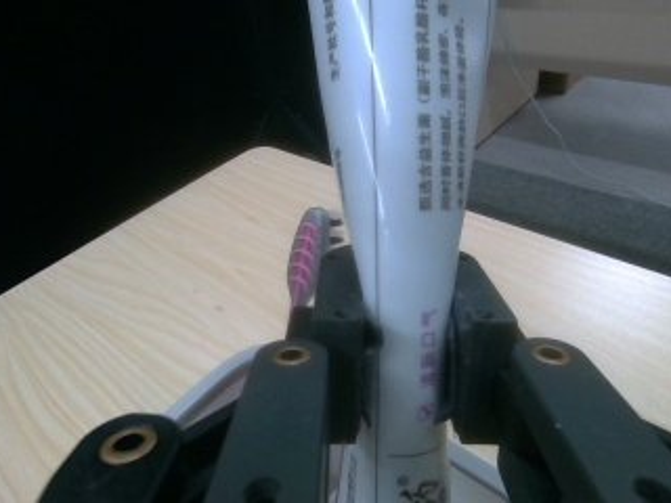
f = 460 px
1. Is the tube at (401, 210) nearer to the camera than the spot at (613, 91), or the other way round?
the tube at (401, 210)
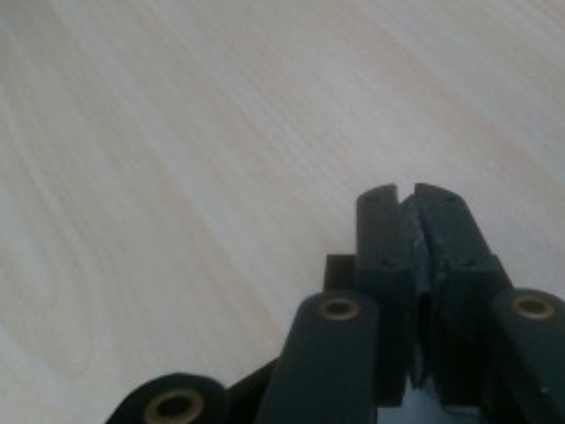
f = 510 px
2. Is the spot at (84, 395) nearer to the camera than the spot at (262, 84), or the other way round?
the spot at (84, 395)
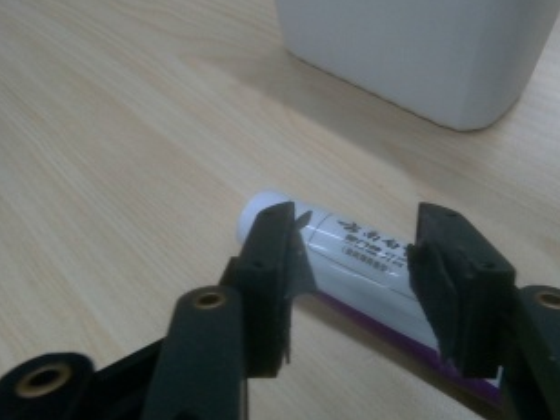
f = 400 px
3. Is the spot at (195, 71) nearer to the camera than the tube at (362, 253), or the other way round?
the tube at (362, 253)
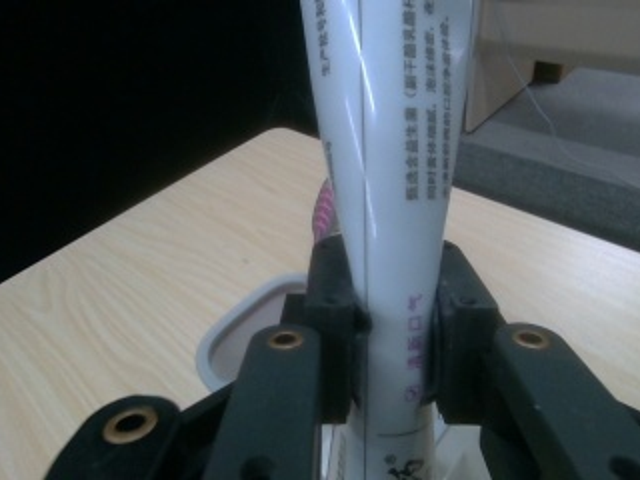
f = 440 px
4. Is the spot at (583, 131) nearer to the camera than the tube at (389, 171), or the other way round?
the tube at (389, 171)
